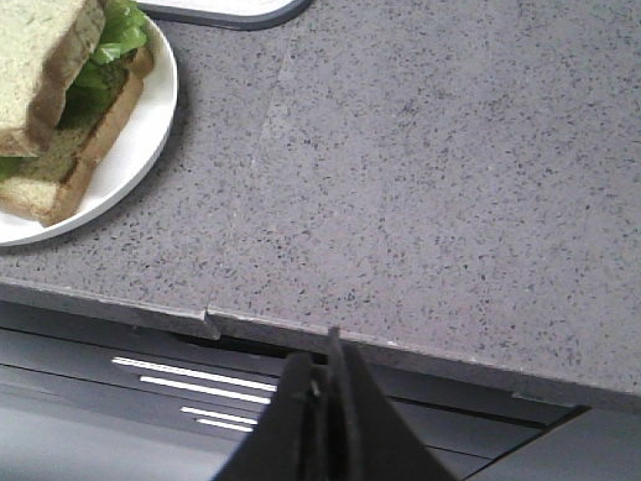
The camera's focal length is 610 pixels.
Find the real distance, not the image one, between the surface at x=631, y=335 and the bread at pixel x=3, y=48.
~34.1 cm
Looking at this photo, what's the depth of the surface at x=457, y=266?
Roughly 31.5 cm.
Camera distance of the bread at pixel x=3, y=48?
It's 31.0 cm away.
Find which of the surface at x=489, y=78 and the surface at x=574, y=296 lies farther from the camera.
My answer is the surface at x=489, y=78.
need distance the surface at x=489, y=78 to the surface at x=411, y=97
They're about 4.8 cm apart.
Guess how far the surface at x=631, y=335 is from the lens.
It's roughly 29.5 cm from the lens.
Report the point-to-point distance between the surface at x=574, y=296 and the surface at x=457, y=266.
About 5.8 cm.
